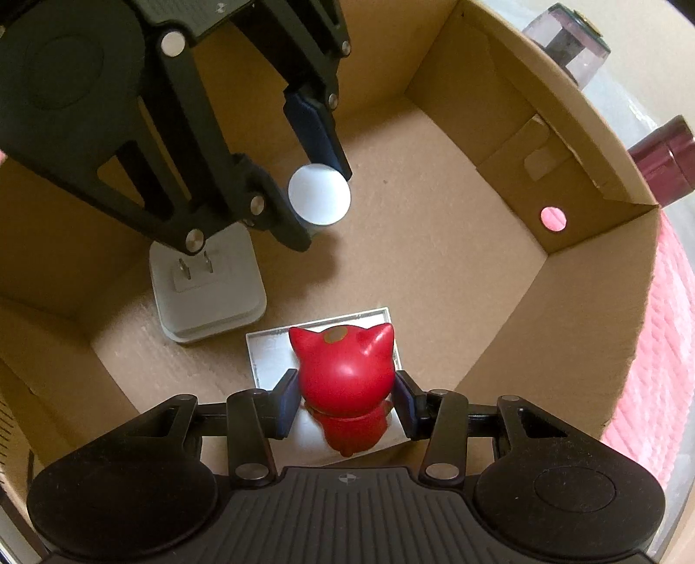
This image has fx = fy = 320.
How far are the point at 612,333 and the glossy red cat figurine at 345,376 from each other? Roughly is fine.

Approximately 13cm.

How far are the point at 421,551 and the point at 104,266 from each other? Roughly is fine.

Approximately 21cm.

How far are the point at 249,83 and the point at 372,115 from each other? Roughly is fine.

Approximately 14cm.

